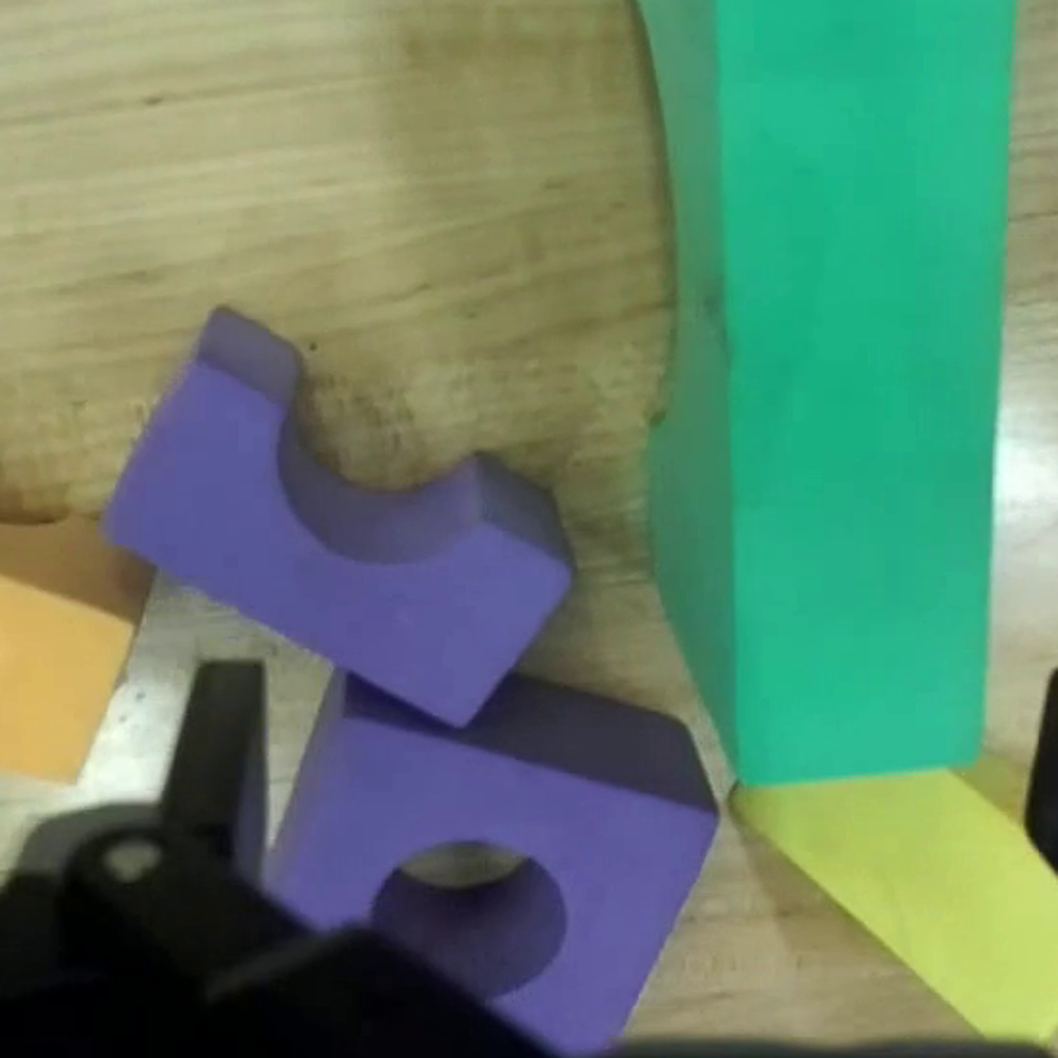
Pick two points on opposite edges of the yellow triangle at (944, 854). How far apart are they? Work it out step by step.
Real size ~ 3.7 cm
Opposite edges: (874, 936), (993, 800)
Apparent size = sqrt((993 - 874)**2 + (936 - 800)**2) = 181 px
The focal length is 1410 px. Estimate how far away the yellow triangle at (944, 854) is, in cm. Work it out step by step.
Distance = focal length * real size / apparent size = 1410 * 3.7 / 181 = 28.8 cm
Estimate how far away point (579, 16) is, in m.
0.243
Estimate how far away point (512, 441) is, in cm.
27.5
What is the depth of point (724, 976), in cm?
32.9
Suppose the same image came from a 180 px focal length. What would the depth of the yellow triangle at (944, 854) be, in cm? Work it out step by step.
Distance = focal length * real size / apparent size = 180 * 3.7 / 181 = 3.7 cm
